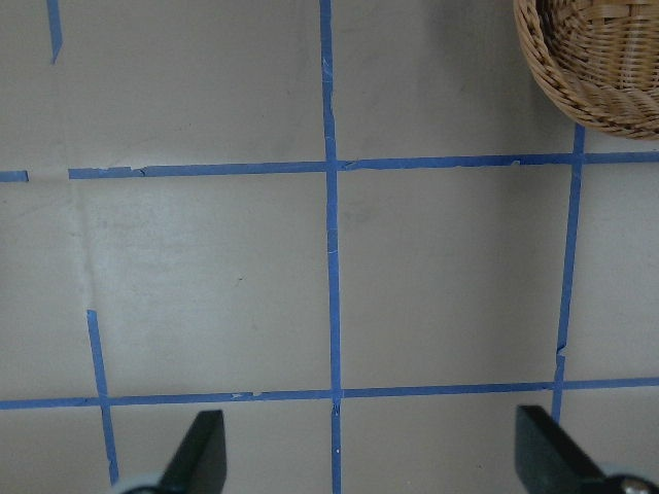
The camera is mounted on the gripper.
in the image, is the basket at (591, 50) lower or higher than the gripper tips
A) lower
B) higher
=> B)
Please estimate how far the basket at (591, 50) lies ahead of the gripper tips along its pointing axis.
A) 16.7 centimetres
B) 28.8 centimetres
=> B)
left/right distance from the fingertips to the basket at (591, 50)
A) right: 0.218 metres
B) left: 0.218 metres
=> A)
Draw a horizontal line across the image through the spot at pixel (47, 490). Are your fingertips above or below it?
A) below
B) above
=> B)
